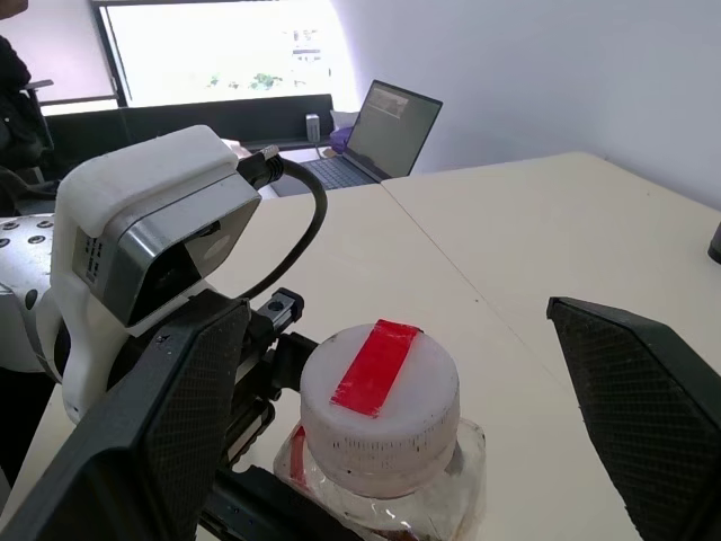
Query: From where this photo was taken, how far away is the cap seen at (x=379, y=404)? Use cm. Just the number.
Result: 9.8
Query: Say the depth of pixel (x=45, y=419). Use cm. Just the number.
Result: 32.2
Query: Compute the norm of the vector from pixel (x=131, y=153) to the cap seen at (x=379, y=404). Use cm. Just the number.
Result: 8.4
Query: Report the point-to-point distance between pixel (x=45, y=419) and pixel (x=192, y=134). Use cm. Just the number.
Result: 31.1
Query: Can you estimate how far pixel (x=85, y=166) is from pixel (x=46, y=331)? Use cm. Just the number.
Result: 9.2
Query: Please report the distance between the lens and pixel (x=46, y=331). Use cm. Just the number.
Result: 16.3
